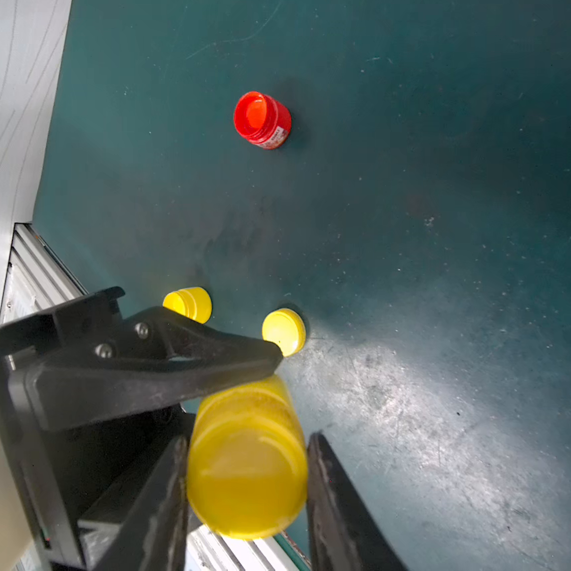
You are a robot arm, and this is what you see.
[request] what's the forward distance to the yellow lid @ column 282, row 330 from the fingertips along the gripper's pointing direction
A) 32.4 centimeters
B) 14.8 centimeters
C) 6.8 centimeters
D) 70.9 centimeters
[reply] B
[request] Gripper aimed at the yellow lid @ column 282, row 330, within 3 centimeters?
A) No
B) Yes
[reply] A
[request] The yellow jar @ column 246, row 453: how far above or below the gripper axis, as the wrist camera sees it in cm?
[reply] Up: 1.1 centimeters.
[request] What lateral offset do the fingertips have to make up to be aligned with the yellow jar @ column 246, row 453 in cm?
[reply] Right: 0.1 centimeters.
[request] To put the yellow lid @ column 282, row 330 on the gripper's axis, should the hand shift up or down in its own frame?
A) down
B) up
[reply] A
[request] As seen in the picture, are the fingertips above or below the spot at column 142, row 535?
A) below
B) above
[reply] B
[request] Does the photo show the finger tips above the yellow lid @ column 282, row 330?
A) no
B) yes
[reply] A
